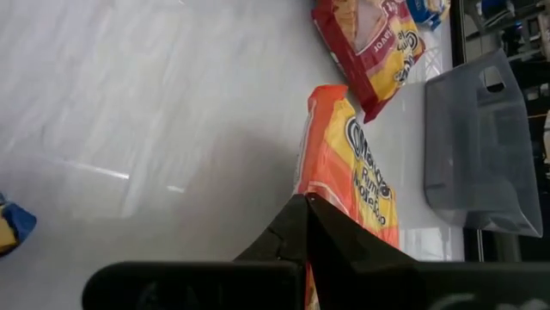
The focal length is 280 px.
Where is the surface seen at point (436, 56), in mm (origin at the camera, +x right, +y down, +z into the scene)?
(242, -152, 418)

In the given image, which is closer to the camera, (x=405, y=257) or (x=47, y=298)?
(x=405, y=257)

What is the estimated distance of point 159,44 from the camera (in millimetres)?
134

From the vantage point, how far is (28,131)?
0.10 m

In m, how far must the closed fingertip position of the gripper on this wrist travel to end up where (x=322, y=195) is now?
0.01

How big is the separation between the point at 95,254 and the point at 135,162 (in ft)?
0.13

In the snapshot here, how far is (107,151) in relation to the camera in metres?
0.11

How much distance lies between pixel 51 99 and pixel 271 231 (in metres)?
0.10

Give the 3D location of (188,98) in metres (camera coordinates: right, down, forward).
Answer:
(-0.045, -0.029, 0.141)

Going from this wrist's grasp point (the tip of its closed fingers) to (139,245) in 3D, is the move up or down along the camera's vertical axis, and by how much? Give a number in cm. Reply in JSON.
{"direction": "down", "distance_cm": 1.9}

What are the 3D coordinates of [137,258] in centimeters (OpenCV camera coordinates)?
(-5.8, 4.3, 11.6)

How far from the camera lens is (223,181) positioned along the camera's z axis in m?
0.15

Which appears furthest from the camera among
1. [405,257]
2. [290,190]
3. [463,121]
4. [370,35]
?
[463,121]

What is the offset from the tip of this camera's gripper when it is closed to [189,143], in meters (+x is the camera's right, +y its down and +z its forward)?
(-0.054, -0.025, 0.029)

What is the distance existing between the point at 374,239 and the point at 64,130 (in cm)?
11.5

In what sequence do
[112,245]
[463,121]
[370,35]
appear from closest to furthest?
[112,245]
[370,35]
[463,121]

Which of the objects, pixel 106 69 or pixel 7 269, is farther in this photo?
pixel 106 69

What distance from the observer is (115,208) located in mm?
113

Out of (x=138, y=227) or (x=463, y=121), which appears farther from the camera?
(x=463, y=121)

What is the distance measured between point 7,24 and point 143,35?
0.152ft

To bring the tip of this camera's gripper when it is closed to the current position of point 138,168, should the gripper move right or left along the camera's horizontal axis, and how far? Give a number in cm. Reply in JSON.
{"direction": "left", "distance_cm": 7.1}

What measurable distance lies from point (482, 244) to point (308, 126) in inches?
14.71

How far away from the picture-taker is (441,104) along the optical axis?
333mm

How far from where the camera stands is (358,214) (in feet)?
0.46

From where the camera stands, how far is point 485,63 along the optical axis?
1.028ft

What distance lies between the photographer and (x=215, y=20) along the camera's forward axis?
158 millimetres

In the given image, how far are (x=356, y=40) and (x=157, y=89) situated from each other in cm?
14.9
